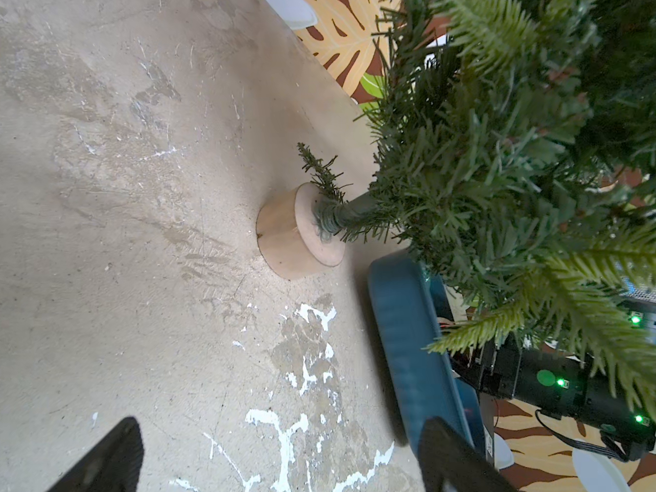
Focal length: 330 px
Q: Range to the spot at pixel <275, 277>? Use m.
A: 0.303 meters, roughly.
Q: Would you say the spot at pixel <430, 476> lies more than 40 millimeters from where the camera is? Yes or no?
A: Yes.
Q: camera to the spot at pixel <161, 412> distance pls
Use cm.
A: It's roughly 18.5 centimeters from the lens.
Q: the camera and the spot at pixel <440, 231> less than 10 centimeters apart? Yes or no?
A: No.
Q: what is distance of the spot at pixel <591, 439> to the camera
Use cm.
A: Roughly 67.6 centimeters.
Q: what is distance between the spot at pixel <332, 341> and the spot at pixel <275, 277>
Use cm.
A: Close to 9.6 centimeters.
